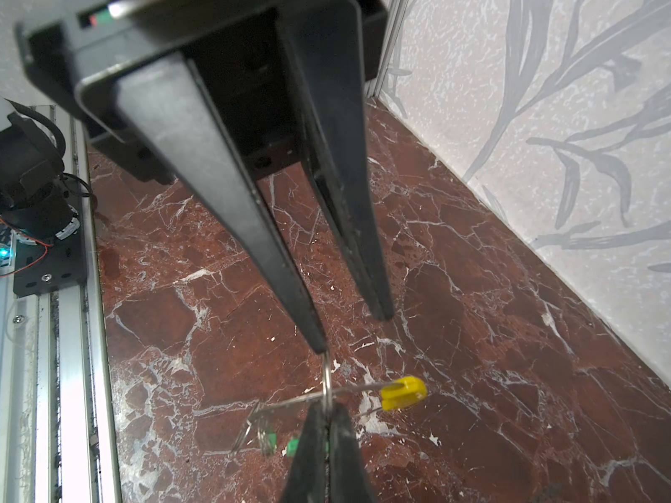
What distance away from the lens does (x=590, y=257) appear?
0.538 m

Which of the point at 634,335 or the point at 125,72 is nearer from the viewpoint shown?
the point at 125,72

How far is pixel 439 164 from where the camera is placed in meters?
0.697

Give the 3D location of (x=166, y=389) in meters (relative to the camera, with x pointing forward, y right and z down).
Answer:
(0.309, -0.190, 0.145)

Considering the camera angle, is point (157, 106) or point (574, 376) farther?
point (574, 376)

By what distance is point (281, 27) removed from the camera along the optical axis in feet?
0.228

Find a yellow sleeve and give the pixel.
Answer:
(404,393)

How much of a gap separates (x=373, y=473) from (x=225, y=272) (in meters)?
0.300

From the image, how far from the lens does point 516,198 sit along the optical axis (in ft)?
2.028

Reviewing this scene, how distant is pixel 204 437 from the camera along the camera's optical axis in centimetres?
29.2

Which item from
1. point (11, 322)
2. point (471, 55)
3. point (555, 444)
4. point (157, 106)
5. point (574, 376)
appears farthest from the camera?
point (471, 55)

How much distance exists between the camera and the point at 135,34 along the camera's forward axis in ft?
0.218

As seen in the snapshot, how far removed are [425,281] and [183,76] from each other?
0.458 m

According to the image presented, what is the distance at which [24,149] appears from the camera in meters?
0.287

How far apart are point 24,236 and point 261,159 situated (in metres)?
0.434

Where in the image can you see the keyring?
(358, 389)

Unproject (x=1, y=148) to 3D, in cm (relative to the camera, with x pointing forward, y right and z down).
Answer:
(27.1, -33.7, -9.8)

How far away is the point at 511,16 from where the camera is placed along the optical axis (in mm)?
547

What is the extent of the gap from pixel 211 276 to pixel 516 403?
0.450 m
